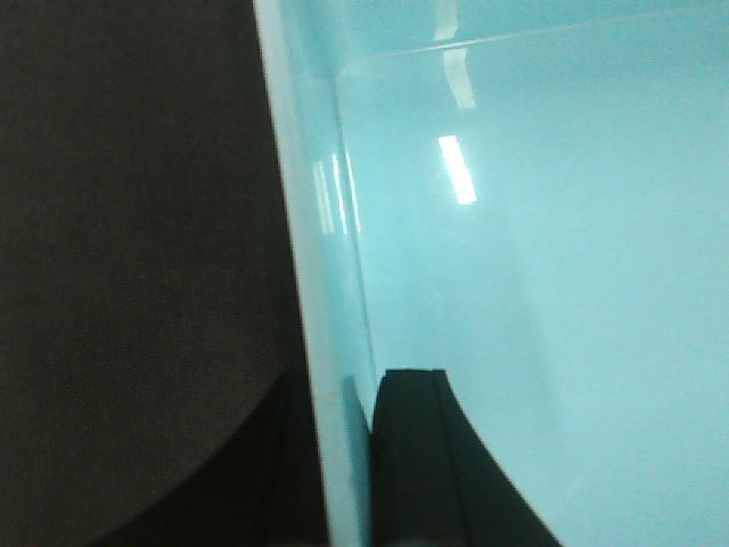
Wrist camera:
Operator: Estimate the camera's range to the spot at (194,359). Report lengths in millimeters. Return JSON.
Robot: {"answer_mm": 218}
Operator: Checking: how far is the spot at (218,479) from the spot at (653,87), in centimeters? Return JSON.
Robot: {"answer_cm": 17.3}
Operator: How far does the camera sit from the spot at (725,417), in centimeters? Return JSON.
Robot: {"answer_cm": 16.7}
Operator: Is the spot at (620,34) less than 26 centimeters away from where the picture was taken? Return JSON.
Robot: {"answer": true}
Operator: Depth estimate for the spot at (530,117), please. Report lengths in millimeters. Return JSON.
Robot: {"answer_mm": 177}
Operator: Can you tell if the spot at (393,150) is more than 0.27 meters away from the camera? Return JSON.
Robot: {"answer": false}
